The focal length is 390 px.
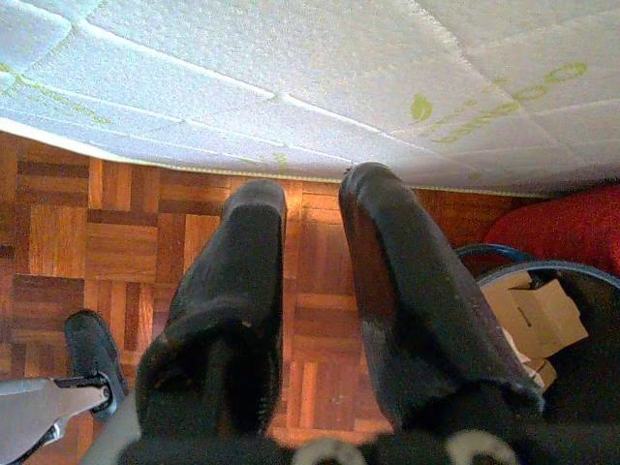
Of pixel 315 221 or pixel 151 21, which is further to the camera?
pixel 315 221

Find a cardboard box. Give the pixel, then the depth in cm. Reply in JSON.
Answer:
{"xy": [528, 309], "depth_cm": 48.1}

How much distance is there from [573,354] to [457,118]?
1.349ft

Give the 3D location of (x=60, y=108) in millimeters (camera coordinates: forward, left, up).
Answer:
(290, 186, 89)

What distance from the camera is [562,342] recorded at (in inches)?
18.85

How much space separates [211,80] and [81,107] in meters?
0.13

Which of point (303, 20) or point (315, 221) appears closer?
point (303, 20)

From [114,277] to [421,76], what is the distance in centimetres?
65.6

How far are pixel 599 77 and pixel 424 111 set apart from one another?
9.2 centimetres

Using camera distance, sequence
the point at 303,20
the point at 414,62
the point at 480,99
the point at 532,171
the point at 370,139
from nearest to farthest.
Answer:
the point at 303,20
the point at 414,62
the point at 480,99
the point at 370,139
the point at 532,171

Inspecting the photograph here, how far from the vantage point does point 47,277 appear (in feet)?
2.27

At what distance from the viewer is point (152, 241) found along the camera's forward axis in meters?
0.69

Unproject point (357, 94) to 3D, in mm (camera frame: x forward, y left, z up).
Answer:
(227, -27, 78)

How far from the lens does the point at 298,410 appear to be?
71.8 centimetres

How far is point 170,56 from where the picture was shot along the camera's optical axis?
0.19 metres

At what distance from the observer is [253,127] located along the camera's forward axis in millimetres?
314

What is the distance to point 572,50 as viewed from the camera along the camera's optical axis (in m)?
0.17

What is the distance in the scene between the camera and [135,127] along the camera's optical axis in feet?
1.13
